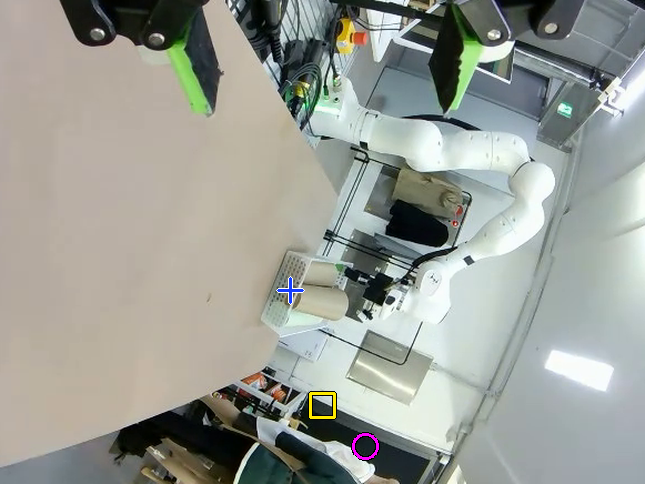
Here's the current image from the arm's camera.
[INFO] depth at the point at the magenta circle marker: 13.6 feet
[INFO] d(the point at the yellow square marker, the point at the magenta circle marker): 2.3 feet
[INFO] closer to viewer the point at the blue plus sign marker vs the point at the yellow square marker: the point at the blue plus sign marker
